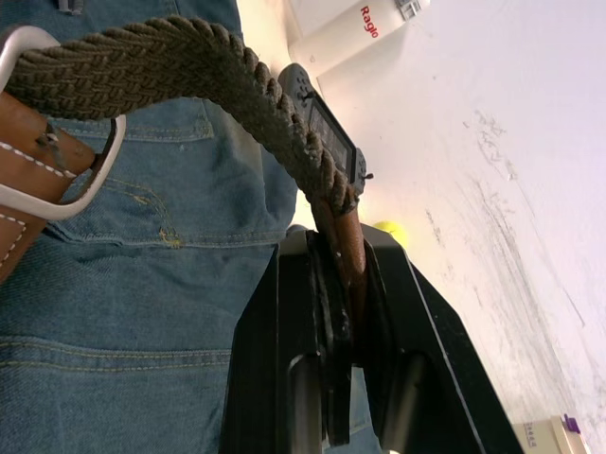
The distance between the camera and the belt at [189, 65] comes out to 0.086 m.
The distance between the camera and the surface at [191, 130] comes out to 0.295 m.
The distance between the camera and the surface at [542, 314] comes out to 0.524 m.
